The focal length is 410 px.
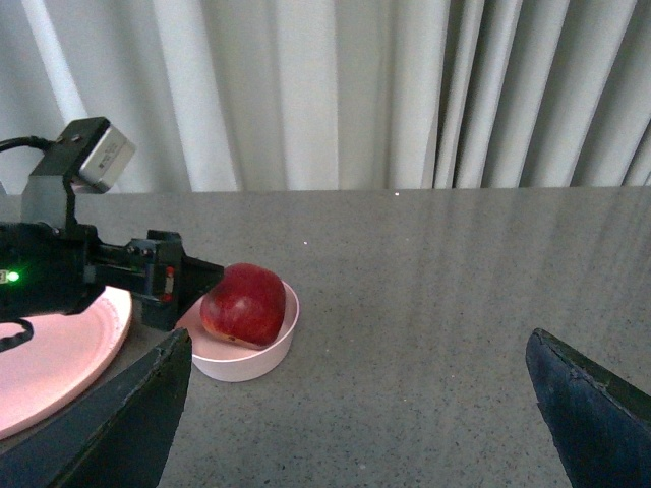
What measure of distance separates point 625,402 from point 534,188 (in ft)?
2.48

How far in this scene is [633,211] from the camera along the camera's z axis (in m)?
0.65

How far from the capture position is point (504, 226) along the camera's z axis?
61.9 cm

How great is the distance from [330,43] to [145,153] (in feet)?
1.22

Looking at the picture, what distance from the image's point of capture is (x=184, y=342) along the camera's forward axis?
96 millimetres

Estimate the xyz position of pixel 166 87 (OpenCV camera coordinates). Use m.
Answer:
(-0.258, -0.261, 0.652)

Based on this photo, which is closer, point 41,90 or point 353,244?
point 353,244

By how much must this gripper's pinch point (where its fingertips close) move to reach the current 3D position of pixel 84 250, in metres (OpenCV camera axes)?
(-0.163, -0.021, 0.159)

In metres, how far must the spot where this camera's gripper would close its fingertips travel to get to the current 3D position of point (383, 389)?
0.29

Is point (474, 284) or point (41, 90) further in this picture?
point (41, 90)

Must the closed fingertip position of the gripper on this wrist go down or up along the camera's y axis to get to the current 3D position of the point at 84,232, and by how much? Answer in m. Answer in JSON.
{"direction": "up", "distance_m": 0.033}

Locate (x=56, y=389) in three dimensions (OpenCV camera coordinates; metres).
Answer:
(-0.244, 0.128, 0.363)

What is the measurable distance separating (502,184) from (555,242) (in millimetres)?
171

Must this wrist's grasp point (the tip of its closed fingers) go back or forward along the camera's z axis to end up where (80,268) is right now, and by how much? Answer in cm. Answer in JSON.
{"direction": "forward", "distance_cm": 15.7}

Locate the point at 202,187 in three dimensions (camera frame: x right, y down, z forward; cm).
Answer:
(-22.3, -11.2, 73.5)

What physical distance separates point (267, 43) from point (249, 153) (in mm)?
185

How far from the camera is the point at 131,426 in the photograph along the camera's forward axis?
7.4cm

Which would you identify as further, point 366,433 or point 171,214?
point 171,214

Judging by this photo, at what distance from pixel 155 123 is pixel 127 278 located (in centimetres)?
51.0

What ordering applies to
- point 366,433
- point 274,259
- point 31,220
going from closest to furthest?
point 31,220 < point 366,433 < point 274,259

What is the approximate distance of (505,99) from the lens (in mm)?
623

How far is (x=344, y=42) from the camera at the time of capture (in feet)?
1.93

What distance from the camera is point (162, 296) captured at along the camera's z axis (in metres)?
0.28

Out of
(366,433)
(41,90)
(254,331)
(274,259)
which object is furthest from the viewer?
(41,90)

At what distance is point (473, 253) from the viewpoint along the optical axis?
1.814ft

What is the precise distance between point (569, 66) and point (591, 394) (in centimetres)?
67.7

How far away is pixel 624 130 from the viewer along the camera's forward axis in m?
0.65
